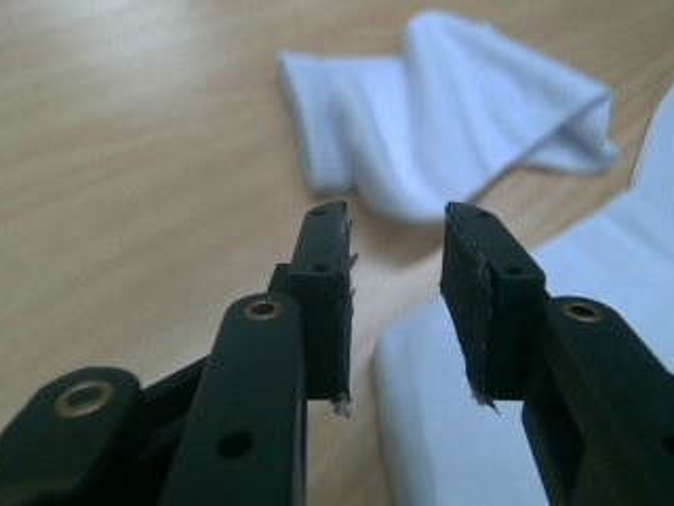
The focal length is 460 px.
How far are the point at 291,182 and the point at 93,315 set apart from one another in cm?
8.3

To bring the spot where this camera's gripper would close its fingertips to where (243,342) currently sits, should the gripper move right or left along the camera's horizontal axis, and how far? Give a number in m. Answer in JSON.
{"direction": "left", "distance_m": 0.031}

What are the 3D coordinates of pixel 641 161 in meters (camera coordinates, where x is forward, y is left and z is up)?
(0.205, -0.143, 0.043)

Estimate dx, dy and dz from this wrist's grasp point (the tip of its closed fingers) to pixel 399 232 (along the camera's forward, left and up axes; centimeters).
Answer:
(6.5, -0.7, 1.0)

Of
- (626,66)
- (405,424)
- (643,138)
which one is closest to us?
(405,424)

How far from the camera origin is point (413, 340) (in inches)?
6.12

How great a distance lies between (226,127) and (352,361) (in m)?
0.11

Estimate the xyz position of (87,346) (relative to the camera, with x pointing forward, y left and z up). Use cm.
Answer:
(14.8, 7.8, -2.9)

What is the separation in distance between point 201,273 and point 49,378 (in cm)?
5.4

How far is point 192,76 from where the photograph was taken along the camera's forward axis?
0.20 m

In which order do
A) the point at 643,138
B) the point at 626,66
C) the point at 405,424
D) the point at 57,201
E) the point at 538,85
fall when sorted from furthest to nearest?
the point at 626,66, the point at 643,138, the point at 538,85, the point at 57,201, the point at 405,424

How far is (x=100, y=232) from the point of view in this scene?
6.54 inches

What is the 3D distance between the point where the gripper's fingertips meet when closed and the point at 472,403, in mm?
67

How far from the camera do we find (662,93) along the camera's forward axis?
0.23 m

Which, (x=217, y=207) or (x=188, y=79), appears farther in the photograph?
(x=188, y=79)

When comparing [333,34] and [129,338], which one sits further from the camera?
[333,34]

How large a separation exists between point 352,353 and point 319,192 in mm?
65

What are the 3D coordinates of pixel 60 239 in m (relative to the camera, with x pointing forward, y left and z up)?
(0.164, 0.095, 0.005)

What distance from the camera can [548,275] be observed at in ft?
0.56

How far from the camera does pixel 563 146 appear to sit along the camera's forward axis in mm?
194

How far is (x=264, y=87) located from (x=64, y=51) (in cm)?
8.7

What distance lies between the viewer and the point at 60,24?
8.38 inches

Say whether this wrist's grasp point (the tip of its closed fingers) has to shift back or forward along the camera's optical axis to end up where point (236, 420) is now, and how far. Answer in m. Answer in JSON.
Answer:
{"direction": "back", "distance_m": 0.055}

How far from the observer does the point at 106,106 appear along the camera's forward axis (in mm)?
193

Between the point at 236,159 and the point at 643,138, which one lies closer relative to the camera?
the point at 236,159

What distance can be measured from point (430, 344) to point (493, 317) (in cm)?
8.0

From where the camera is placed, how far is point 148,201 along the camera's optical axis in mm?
174
